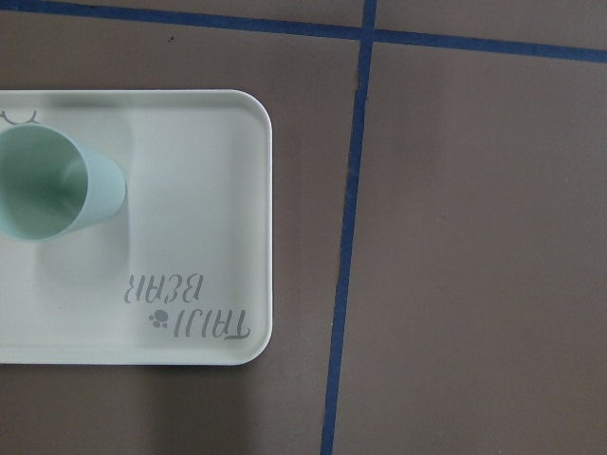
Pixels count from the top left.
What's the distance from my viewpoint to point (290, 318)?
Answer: 37.0 centimeters
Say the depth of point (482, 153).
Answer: 36.4 centimeters
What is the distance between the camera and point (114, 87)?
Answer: 36.1 centimeters
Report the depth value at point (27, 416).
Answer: 37.4 centimeters
